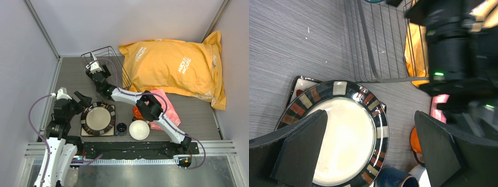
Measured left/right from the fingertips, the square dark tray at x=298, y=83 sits 12.2 cm left.
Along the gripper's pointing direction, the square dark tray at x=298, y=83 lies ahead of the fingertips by 9.6 cm.
